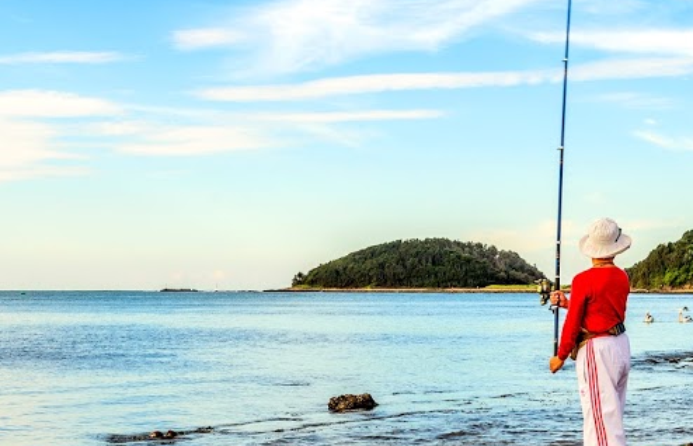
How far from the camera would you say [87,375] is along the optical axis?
41234 mm

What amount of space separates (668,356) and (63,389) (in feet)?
85.5

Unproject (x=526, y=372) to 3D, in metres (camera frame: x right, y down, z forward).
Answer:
(6.68, 5.53, 39.34)

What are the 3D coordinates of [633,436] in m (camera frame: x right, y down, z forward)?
(5.50, 4.10, 20.38)

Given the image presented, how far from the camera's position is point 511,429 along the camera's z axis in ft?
73.0

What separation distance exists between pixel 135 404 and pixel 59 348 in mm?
32680

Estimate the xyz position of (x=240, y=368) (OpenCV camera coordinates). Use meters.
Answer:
(-4.39, 6.03, 44.43)

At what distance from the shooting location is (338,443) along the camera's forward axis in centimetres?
2111

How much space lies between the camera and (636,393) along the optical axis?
2984 centimetres

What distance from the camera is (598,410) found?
1011 centimetres

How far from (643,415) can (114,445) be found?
1161 cm

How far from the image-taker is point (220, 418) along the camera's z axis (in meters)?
26.2

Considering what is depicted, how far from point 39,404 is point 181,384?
23.2ft

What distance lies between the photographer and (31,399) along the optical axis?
104ft

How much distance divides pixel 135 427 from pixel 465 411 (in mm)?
8016

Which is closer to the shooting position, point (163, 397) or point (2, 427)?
point (2, 427)

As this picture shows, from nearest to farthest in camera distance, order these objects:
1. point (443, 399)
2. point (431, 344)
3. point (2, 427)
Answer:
point (2, 427) → point (443, 399) → point (431, 344)

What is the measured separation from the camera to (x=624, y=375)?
10160 millimetres

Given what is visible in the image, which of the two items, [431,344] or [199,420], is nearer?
[199,420]

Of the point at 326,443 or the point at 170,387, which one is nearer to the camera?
the point at 326,443

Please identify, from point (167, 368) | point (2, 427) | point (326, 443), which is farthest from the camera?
point (167, 368)

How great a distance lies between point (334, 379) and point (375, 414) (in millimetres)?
11448

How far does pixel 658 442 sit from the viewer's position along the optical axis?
763 inches
